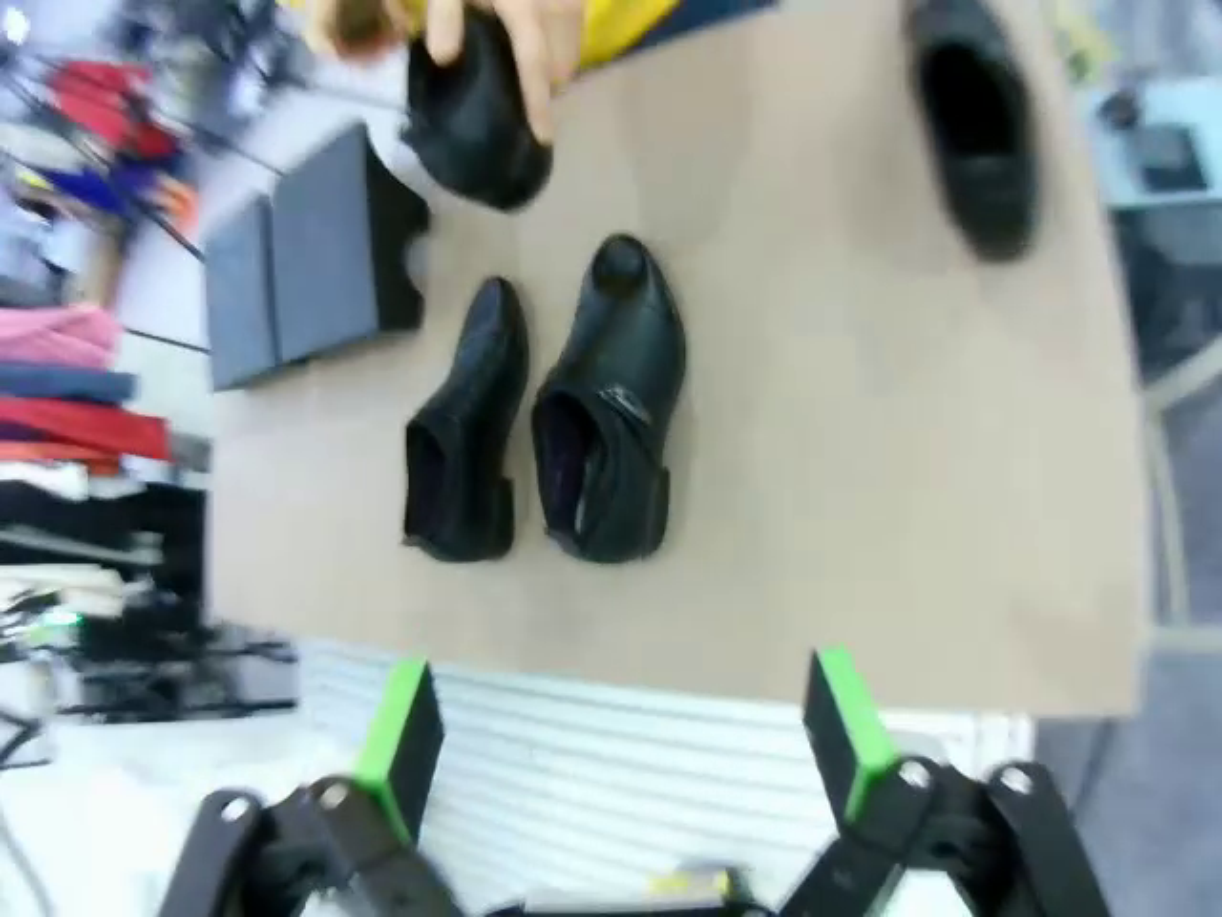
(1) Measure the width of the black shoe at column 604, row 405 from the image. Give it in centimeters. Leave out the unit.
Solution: 10.4
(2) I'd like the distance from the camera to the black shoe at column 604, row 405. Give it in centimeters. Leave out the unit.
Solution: 48.2
